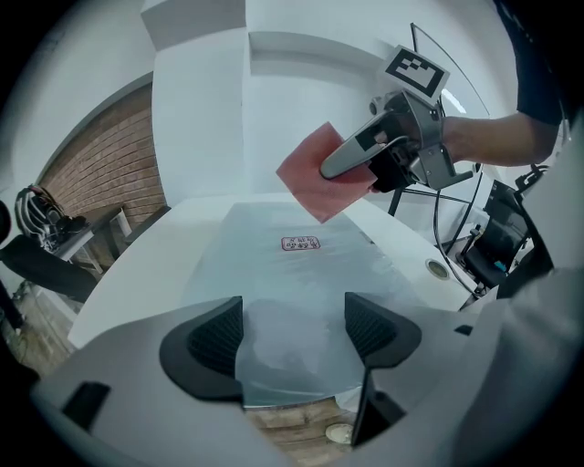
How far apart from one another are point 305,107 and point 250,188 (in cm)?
40.3

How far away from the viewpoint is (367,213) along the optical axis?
44.4 cm

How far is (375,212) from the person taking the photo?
45.6cm

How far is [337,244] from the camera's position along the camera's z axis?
0.613 feet

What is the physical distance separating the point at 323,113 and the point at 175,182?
707 millimetres

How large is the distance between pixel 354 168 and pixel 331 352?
0.632ft

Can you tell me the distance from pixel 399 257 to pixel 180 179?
31.67 inches

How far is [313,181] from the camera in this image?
0.179 metres

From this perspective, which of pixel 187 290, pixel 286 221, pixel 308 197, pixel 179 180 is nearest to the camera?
pixel 187 290

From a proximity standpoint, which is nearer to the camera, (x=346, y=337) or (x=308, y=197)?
(x=346, y=337)

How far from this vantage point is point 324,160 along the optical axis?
161 millimetres

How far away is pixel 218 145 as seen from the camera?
44.2 centimetres

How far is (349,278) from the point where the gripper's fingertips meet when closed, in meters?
0.056

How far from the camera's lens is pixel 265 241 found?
7.34 inches

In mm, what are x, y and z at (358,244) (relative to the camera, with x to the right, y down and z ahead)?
(92, 20, 188)

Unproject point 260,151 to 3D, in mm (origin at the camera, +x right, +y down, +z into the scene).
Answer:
(-135, -316, 492)

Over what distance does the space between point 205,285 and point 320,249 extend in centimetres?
14.0

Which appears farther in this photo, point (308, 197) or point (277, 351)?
point (308, 197)

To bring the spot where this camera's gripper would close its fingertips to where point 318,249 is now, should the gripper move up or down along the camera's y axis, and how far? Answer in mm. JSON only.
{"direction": "up", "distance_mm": 30}

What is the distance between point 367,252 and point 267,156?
0.510m

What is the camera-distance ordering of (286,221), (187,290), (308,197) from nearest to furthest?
(187,290)
(308,197)
(286,221)

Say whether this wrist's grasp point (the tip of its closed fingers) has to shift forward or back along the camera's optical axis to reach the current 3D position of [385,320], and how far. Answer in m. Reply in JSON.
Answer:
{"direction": "back", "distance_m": 0.063}

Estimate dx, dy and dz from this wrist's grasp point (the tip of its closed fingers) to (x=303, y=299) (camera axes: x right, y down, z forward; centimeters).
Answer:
(0.0, 0.8, 0.5)

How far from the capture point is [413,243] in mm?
290

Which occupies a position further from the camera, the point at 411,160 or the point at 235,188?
the point at 235,188

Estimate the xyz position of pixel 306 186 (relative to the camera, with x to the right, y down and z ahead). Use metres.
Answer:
(0.016, -0.062, 0.185)

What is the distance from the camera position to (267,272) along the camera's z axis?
0.140 meters
